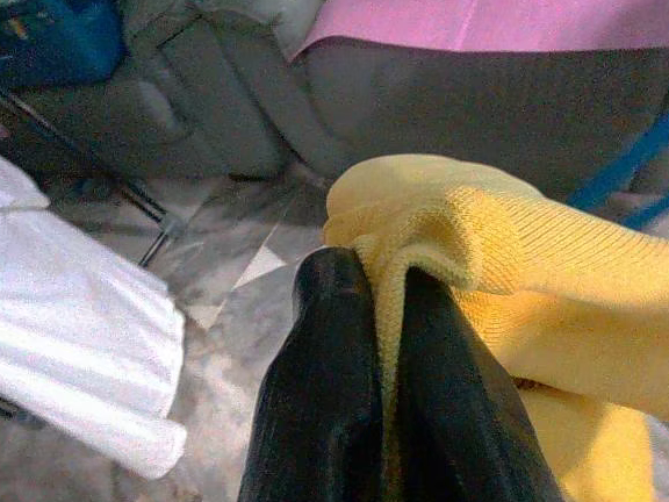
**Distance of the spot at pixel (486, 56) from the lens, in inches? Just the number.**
26.1

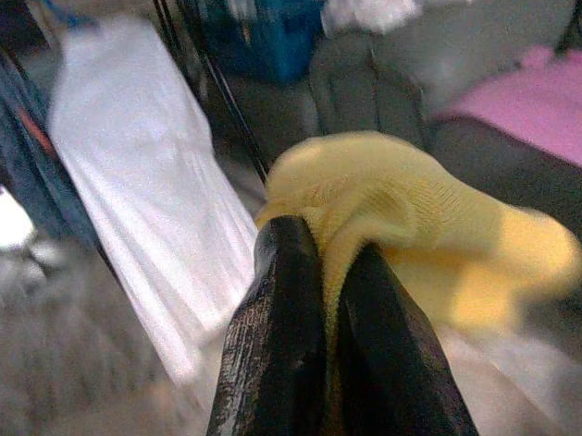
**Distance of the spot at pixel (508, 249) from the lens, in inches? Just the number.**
3.9

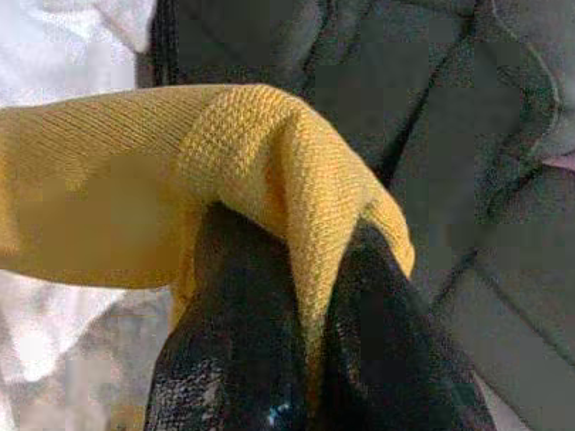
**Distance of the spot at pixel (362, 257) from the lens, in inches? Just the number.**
2.6

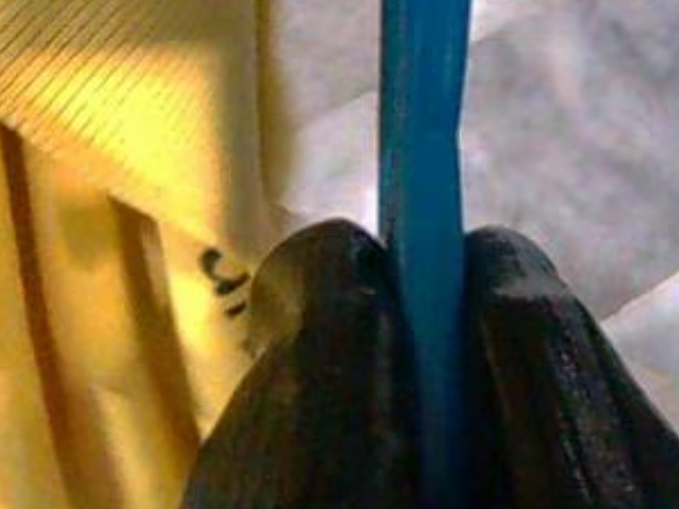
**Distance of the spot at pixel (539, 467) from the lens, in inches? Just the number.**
2.5

